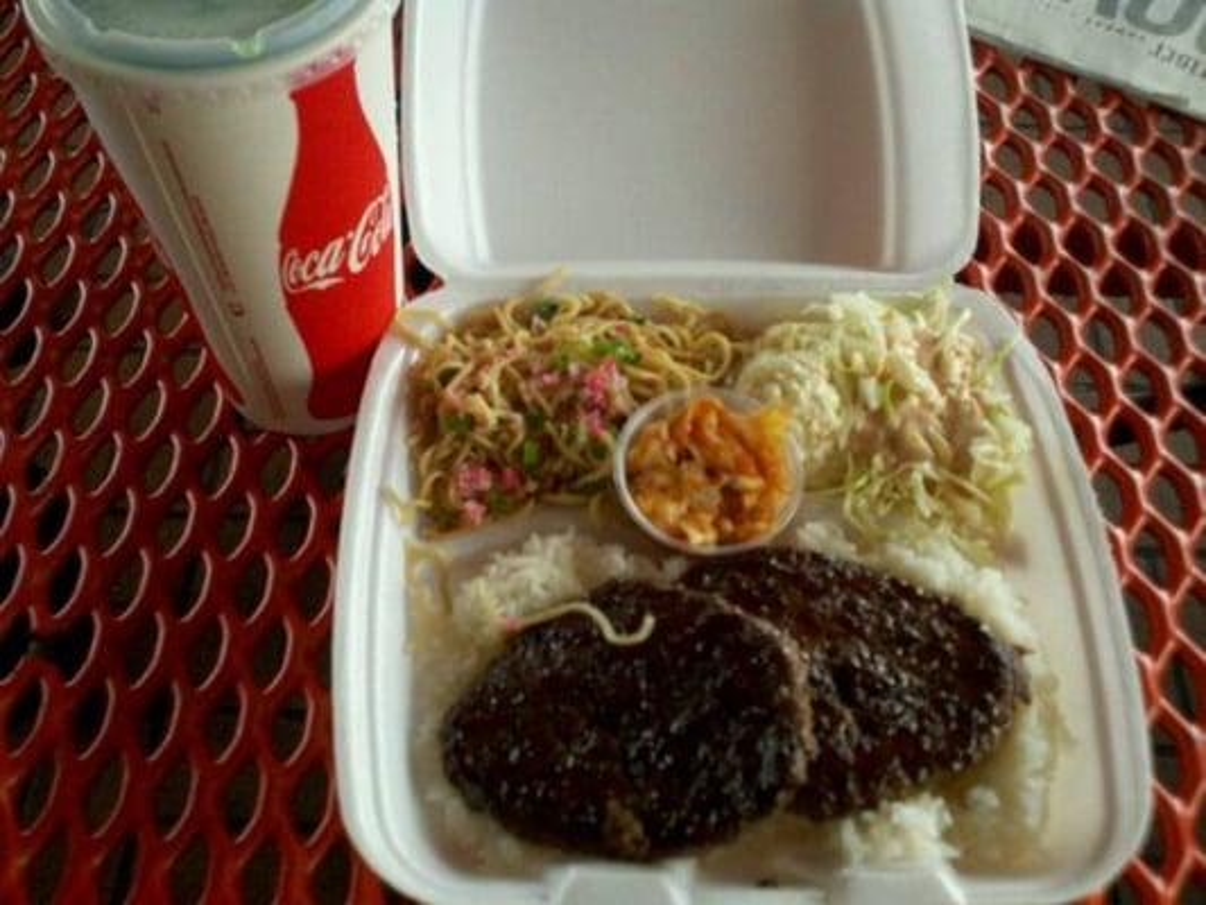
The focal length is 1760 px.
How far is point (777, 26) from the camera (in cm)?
68.4
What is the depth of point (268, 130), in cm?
49.4
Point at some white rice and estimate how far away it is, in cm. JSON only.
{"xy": [779, 840], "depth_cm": 51.7}
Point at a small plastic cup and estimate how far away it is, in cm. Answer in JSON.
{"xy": [668, 410], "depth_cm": 58.4}
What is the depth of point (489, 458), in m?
0.587
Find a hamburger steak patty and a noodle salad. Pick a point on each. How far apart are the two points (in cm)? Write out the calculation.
Hamburger steak patty: at (632, 727), depth ≈ 50.1 cm
Noodle salad: at (544, 397), depth ≈ 59.1 cm
Offset in the image plane ≈ 10.1 cm
Depth offset = 59.1 − 50.1 = 9.0 cm
Total distance = √(offset in the image plane² + depth offset²) = √(10.1² + 9.0²) = 13.5 cm
